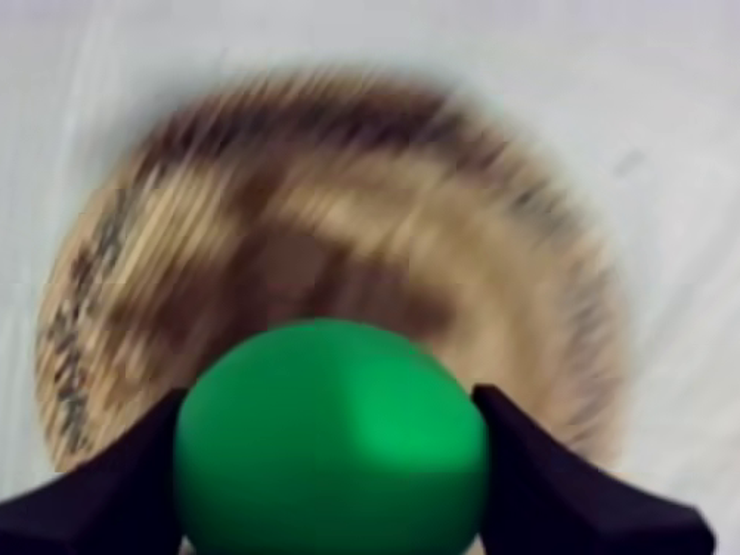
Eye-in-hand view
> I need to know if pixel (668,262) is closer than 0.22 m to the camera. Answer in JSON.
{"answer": false}
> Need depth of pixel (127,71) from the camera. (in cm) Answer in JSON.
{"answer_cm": 27.0}
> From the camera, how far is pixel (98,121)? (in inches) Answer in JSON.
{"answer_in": 10.7}
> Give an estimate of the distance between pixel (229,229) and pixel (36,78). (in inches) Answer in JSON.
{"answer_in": 5.8}
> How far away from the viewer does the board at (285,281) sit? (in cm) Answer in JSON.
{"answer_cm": 27.7}
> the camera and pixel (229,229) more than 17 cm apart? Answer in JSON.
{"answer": true}
